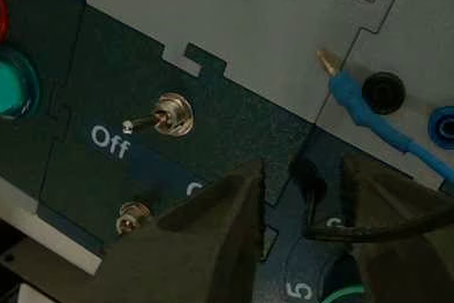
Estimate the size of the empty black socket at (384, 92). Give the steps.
True size ≈ 1.4 cm
Endpoints: (368, 76), (400, 108)
Size in pixels = √((400 - 368)² + (108 - 76)²) = 45 px
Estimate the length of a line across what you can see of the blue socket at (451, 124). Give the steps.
True size ≈ 1.4 cm
Endpoints: (451, 106), (451, 149)
Size in pixels = 149 - 106 = 43 px
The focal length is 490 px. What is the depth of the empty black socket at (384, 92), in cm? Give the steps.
Depth = focal length × true size / size in pixels = 490 × 1.4 / 45 = 15.2 cm
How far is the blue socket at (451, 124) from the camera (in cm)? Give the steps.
Depth = focal length × true size / size in pixels = 490 × 1.4 / 43 = 16.0 cm
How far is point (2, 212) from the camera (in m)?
0.369
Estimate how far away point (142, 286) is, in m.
0.071
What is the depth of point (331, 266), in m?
0.183
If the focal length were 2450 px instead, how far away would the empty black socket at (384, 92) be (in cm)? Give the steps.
Depth = focal length × true size / size in pixels = 2450 × 1.4 / 45 = 76.2 cm
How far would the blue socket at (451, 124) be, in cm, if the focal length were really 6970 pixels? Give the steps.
Depth = focal length × true size / size in pixels = 6970 × 1.4 / 43 = 226.9 cm
